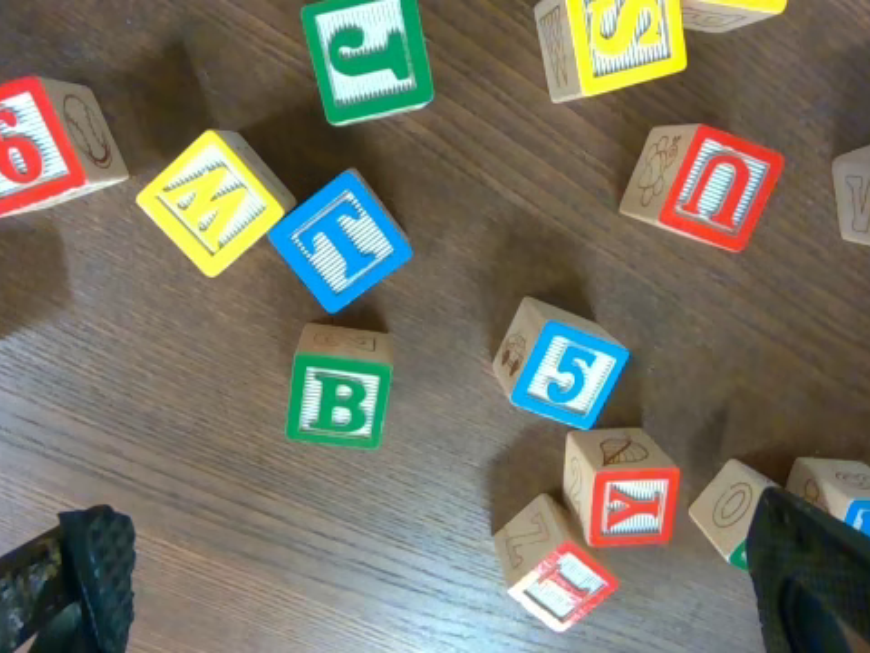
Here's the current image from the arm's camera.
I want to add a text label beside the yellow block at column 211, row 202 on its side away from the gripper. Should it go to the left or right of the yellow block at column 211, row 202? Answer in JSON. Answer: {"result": "left"}
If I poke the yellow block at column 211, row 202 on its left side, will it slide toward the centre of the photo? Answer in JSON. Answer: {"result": "yes"}
